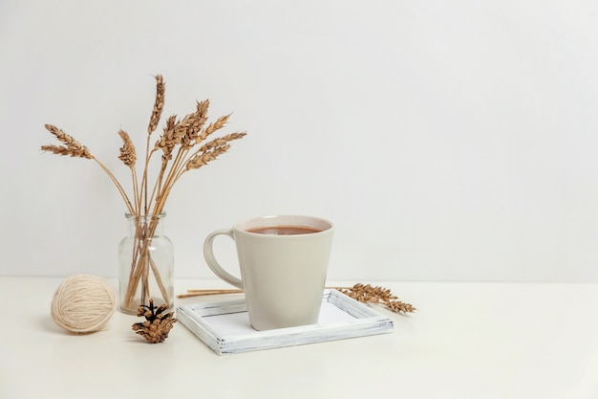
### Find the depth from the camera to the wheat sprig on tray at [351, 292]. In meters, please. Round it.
1.19

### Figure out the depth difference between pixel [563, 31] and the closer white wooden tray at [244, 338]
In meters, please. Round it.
0.23

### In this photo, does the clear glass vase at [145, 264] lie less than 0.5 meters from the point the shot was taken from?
Nope.

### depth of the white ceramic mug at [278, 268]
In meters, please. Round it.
1.05

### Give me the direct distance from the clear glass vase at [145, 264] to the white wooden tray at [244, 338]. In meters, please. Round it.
0.16

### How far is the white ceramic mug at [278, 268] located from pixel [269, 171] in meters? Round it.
0.23

